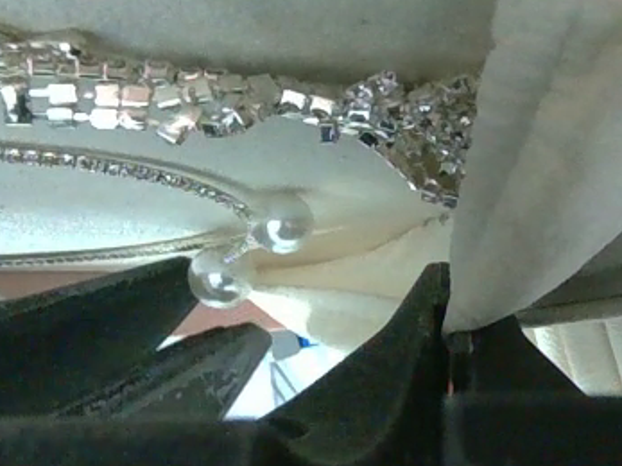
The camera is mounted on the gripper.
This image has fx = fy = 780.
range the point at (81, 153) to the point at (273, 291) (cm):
6.8
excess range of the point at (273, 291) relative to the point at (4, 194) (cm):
3.6
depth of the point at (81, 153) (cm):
12.1
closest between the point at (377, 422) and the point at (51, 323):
point at (377, 422)
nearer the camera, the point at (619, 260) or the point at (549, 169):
point at (549, 169)
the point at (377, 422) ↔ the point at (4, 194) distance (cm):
8.9
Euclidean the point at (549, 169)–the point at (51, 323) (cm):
12.3
